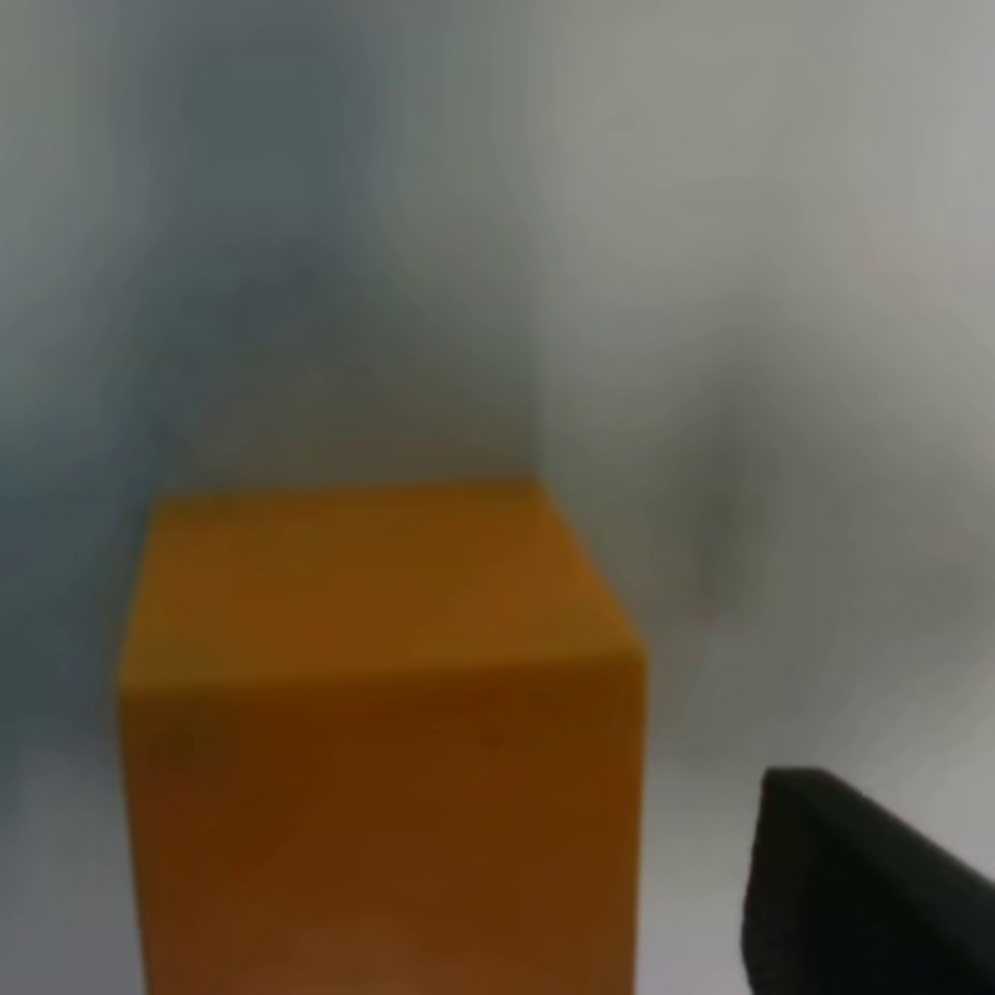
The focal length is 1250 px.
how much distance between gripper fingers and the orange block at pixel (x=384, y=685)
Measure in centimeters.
3.3
